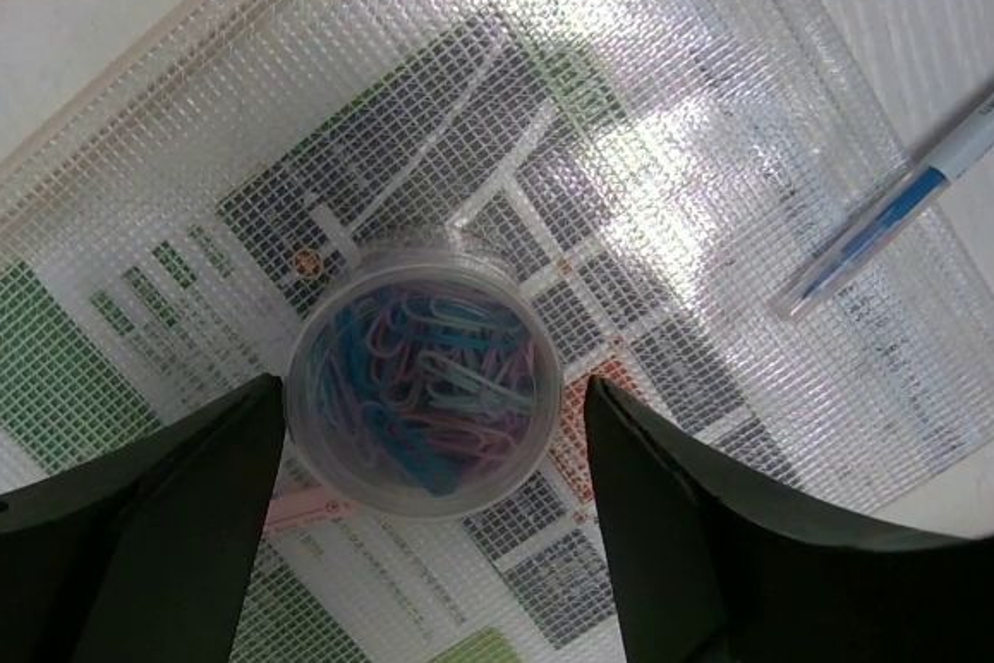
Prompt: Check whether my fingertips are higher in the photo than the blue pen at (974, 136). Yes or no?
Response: No.

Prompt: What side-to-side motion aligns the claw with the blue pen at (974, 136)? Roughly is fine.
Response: For the blue pen at (974, 136): 142 millimeters to the right.

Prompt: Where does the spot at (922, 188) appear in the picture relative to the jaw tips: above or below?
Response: In the picture, the spot at (922, 188) is above the jaw tips.

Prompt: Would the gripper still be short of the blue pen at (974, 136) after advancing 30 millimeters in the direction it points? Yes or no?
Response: yes

